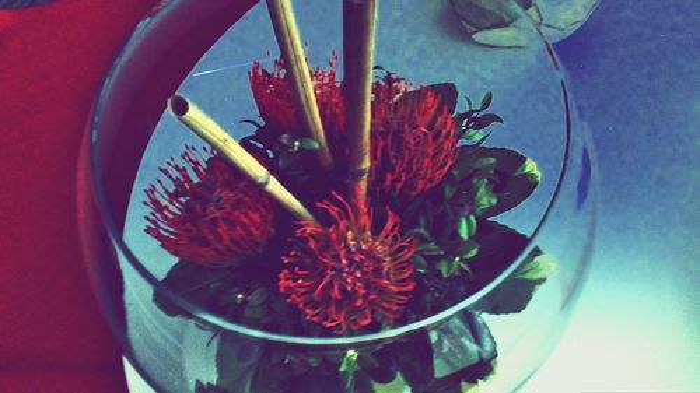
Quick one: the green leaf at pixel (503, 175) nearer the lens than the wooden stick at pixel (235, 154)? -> no
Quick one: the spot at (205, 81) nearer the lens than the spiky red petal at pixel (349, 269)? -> no
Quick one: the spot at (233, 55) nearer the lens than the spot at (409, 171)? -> no
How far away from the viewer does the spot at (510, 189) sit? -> about 0.978 m
